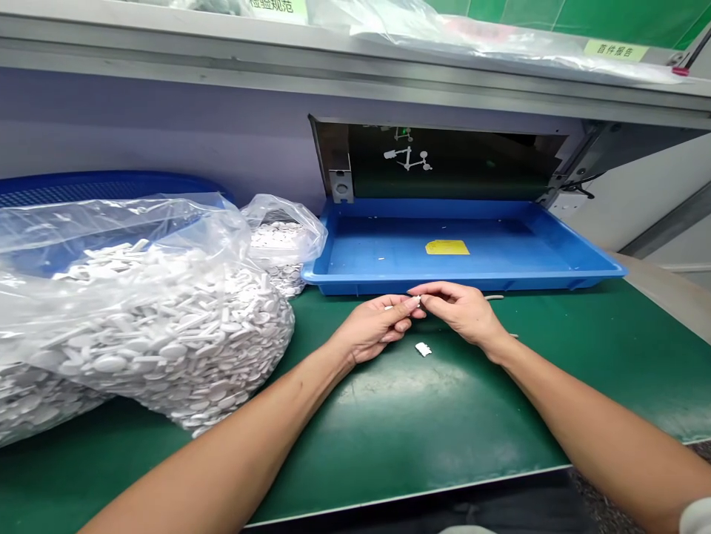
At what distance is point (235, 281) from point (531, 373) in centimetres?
34.0

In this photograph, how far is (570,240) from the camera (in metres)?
0.440

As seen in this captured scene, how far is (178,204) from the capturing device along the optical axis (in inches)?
9.86

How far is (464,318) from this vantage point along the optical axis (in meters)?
0.261

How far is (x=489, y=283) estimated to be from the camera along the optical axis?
1.286 feet

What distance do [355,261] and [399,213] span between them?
26.2 centimetres

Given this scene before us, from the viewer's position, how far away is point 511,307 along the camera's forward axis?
1.224 ft

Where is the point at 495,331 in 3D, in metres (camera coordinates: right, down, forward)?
(0.165, 0.102, 0.251)

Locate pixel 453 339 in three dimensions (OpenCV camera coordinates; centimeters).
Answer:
(14.6, 14.5, 33.2)

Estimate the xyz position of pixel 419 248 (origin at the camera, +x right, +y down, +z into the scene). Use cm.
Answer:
(14.7, -5.7, 52.1)

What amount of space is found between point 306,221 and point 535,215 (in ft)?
1.975

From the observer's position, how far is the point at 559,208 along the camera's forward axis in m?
0.517

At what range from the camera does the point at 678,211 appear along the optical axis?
23.52 inches

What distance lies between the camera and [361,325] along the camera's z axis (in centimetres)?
28.7

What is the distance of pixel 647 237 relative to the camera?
2.309 feet

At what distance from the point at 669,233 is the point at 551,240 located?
2.462ft

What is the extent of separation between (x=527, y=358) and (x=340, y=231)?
490mm

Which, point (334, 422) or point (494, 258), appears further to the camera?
point (494, 258)

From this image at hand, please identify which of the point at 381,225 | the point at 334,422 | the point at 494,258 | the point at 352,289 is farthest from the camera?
the point at 381,225

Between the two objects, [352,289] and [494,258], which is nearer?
[352,289]

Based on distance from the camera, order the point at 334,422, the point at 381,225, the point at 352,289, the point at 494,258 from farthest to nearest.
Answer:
the point at 381,225 → the point at 494,258 → the point at 352,289 → the point at 334,422

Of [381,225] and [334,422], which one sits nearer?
[334,422]

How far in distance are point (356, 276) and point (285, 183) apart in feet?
1.152
